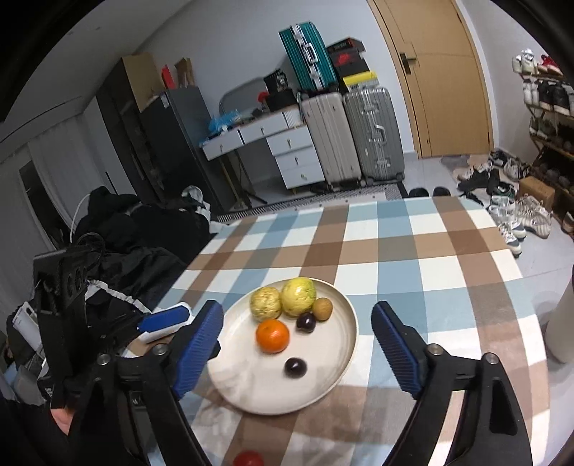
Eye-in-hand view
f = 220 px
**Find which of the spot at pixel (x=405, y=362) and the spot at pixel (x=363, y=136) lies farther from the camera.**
spot at pixel (x=363, y=136)

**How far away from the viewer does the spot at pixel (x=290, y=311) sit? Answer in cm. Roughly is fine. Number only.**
29

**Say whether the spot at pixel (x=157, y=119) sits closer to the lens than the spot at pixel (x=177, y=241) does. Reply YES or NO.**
NO.

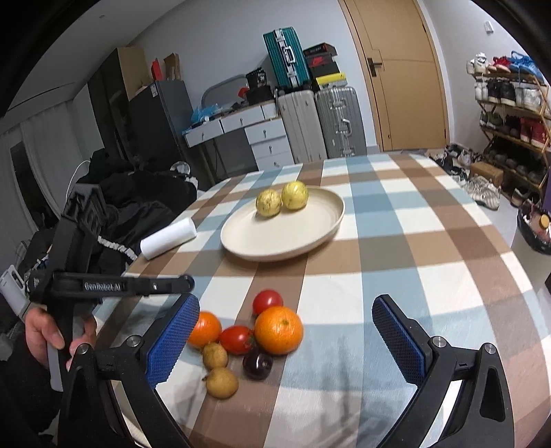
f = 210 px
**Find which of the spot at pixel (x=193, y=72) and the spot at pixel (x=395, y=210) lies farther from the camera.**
spot at pixel (x=193, y=72)

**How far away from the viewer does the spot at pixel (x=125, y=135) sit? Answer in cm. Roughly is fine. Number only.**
207

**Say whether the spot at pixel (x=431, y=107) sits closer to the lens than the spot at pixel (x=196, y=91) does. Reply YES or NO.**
YES.

